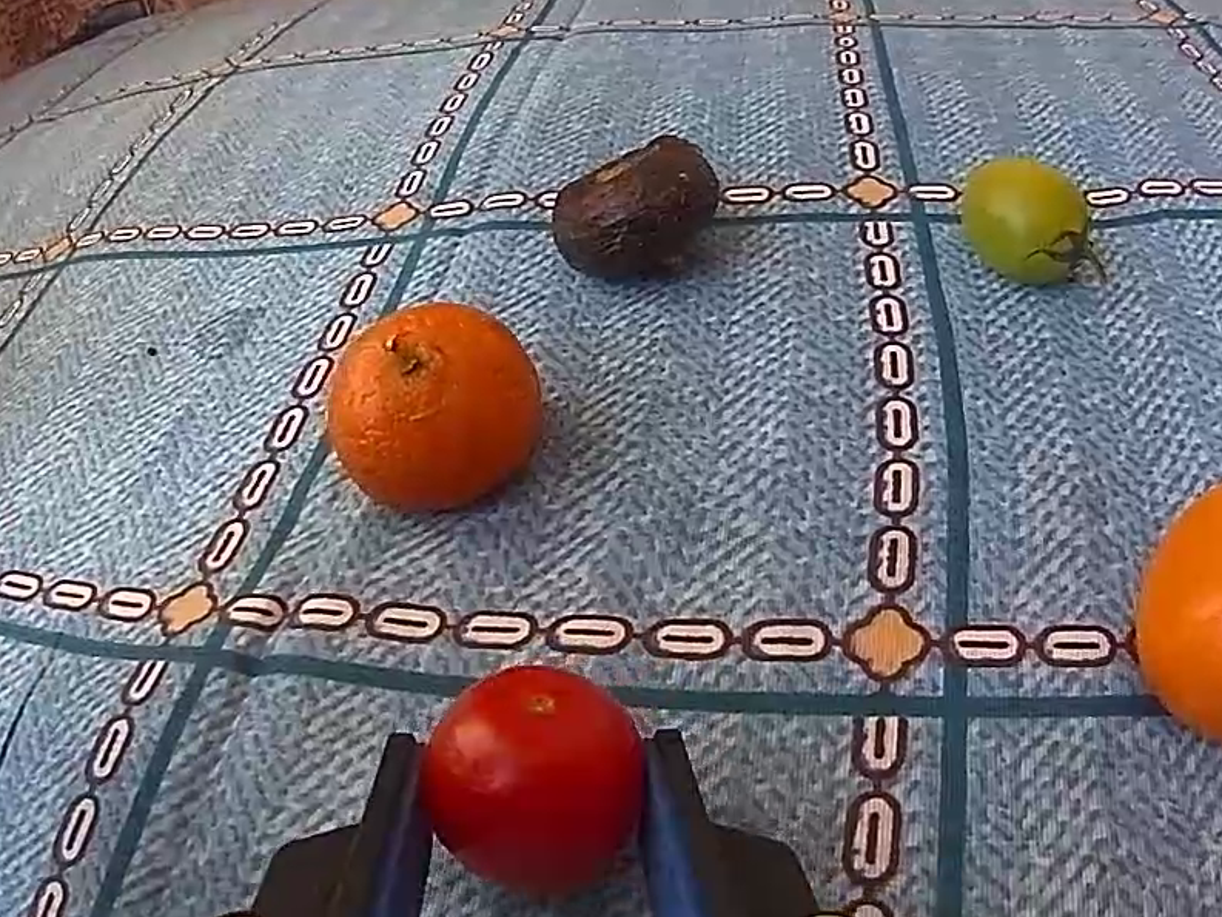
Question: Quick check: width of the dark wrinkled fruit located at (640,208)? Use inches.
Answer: Approximately 1.5 in.

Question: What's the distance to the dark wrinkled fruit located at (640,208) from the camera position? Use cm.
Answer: It's about 19.1 cm away.

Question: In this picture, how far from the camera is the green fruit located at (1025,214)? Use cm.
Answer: Roughly 17.1 cm from the viewpoint.

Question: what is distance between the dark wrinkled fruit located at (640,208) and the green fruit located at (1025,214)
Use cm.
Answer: Straight line: 8.2 cm.

